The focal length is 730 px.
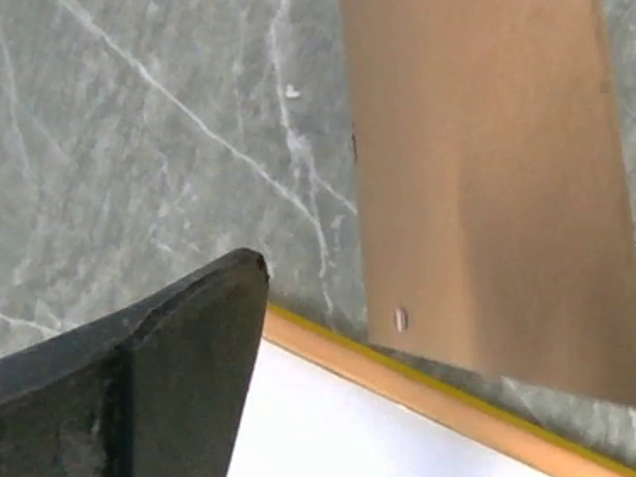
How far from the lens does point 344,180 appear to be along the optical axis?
1.446 ft

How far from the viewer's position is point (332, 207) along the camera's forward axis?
0.442 meters

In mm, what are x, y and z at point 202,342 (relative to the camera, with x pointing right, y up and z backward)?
(-17, -16, -122)

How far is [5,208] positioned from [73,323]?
96mm

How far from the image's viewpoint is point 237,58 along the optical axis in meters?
0.477

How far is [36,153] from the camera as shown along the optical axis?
1.750 ft

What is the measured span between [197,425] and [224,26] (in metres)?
0.399

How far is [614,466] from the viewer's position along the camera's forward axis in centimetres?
36.0

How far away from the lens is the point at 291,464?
440mm

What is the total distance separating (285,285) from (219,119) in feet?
0.376

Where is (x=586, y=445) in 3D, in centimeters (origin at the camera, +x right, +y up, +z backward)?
(14.1, -11.0, -37.3)

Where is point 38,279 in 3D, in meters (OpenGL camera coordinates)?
(-0.176, -0.025, -0.523)

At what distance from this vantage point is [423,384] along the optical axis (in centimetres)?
40.1

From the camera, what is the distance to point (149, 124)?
0.499 meters

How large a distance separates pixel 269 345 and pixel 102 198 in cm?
15.4

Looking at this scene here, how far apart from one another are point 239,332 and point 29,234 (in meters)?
0.424

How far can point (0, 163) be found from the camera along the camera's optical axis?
1.786ft
